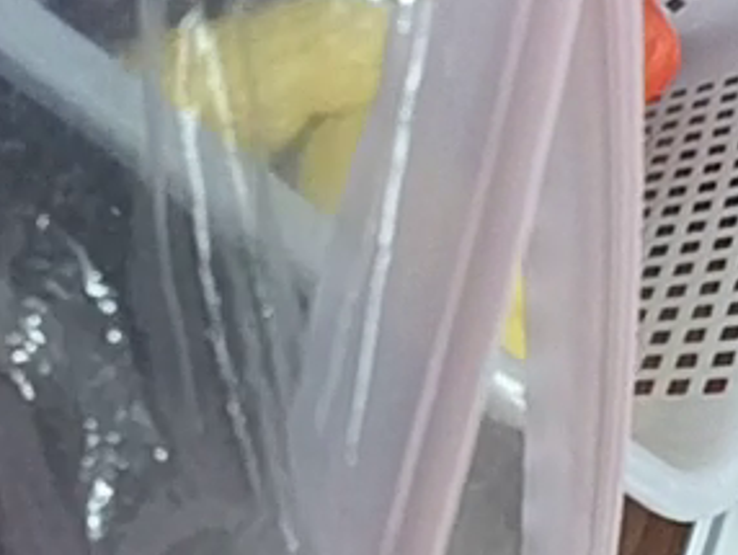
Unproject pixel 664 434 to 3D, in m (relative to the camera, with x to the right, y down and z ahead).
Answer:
(0.092, 0.048, 0.255)

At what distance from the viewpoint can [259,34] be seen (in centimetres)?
25.5

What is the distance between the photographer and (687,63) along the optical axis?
1.212ft

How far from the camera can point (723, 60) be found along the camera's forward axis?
356 mm

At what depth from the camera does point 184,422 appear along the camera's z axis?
0.857 ft

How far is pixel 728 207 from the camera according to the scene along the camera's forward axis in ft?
0.995

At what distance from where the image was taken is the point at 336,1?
0.259 m

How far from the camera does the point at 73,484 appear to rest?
0.247 meters

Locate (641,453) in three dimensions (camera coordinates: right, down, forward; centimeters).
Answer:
(7.1, 4.5, 21.4)

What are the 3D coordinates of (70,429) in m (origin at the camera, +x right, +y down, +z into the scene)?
(-0.091, 0.046, 0.250)

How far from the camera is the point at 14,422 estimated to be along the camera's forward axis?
244mm

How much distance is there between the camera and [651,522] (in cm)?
34.8
